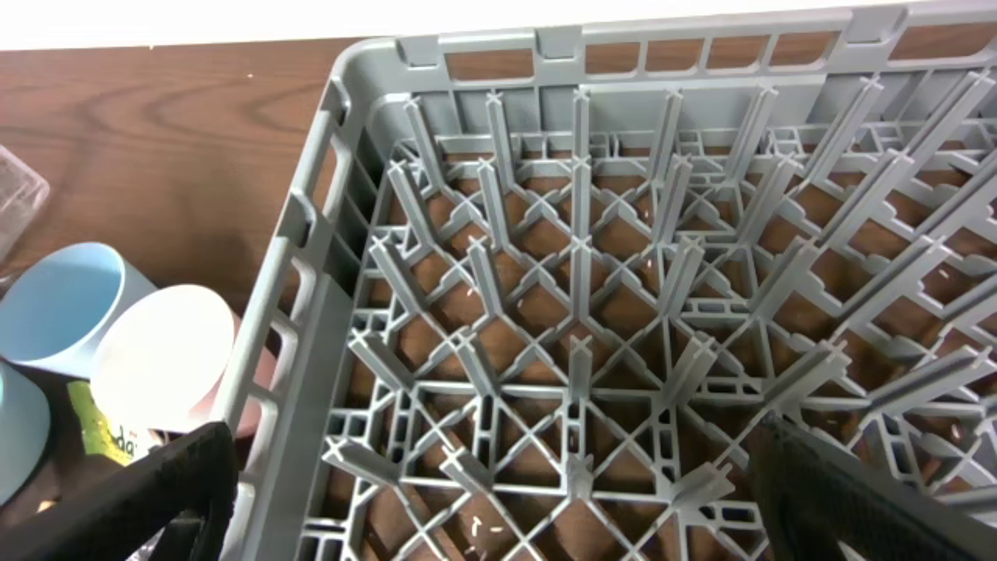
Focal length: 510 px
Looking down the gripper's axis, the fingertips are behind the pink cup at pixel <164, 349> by 15 cm.
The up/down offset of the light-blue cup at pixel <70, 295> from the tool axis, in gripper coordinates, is 7 cm down.
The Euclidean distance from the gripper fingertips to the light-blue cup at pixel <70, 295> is 34 cm.
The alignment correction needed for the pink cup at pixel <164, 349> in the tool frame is 17 cm to the left and 7 cm down.
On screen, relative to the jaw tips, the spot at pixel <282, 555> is lower.
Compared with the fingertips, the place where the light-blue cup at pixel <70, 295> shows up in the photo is higher.
